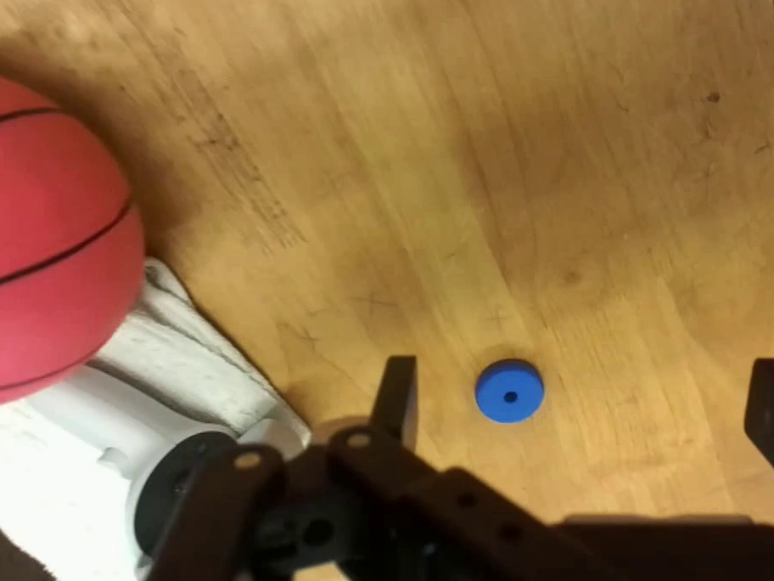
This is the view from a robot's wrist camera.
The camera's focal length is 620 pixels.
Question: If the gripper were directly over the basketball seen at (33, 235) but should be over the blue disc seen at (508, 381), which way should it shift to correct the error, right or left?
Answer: right

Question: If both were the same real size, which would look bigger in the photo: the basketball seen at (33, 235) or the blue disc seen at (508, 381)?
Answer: the basketball

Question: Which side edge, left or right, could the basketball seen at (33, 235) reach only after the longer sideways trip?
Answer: right

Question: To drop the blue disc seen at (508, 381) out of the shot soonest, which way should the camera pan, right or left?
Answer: left

